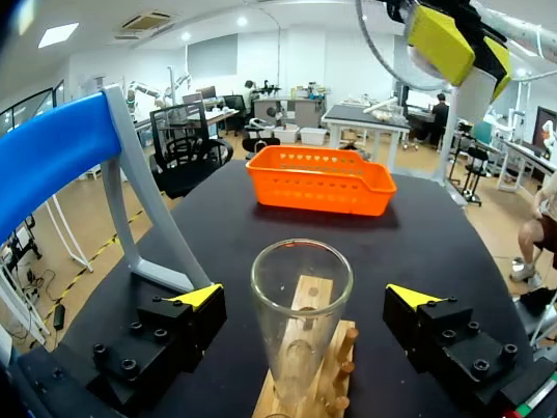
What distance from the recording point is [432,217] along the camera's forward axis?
0.403 metres

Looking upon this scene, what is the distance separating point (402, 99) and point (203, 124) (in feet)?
14.138

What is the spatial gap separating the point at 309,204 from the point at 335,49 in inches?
198.32

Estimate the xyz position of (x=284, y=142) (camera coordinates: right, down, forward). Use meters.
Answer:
(0.091, -1.105, 3.559)

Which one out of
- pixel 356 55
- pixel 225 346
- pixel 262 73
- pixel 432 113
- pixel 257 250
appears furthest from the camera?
pixel 262 73

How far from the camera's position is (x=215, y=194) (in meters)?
0.514

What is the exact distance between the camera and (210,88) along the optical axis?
4.814m

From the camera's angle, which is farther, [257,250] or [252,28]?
[252,28]

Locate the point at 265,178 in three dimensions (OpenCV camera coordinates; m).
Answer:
(-0.026, -0.057, 0.420)

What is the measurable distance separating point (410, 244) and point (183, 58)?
6697mm

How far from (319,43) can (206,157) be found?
4.140 m

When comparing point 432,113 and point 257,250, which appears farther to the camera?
point 432,113

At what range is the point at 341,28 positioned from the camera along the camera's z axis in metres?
3.520

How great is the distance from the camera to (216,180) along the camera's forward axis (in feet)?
1.909

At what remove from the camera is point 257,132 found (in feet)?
8.027

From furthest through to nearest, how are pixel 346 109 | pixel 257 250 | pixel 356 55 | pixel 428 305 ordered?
pixel 356 55 > pixel 346 109 > pixel 257 250 > pixel 428 305

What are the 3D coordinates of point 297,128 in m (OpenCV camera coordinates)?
(0.292, -1.351, 3.498)

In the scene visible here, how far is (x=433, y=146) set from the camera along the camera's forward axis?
12.299 feet

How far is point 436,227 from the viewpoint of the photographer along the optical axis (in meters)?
0.371

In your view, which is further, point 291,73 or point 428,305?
point 291,73

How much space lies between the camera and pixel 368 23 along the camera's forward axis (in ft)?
9.787

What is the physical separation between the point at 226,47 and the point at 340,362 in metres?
6.100

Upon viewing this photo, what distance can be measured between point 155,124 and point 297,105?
8.998ft
